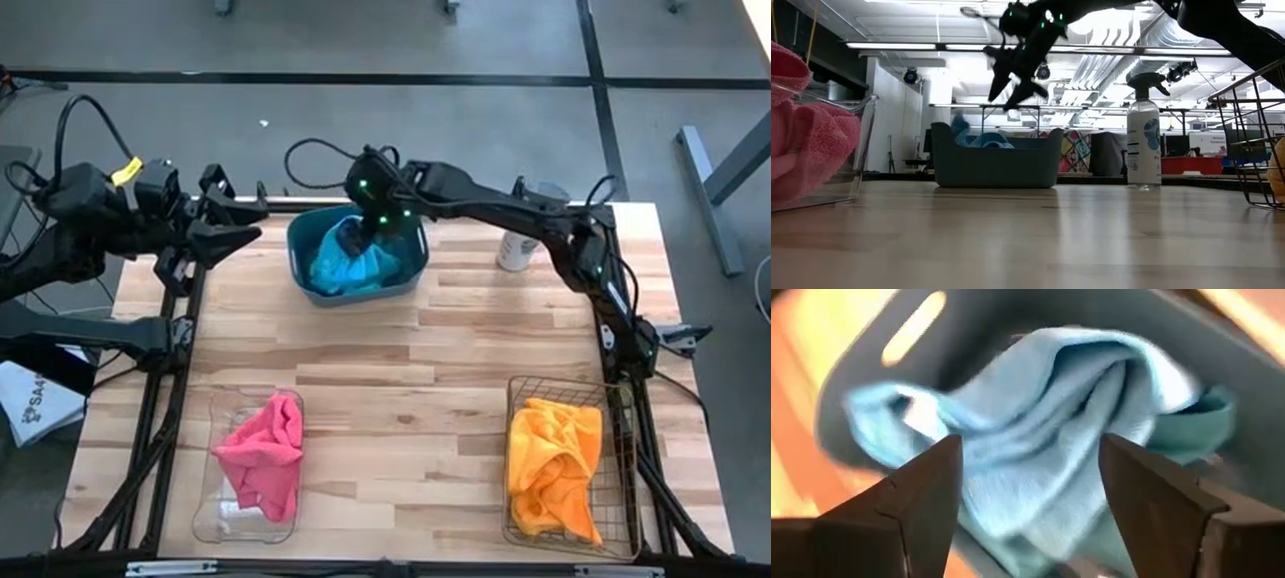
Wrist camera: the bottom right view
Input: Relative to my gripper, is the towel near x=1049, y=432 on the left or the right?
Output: Easy: right.
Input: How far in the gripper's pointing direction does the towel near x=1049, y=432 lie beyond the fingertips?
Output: Around 78 mm to go.
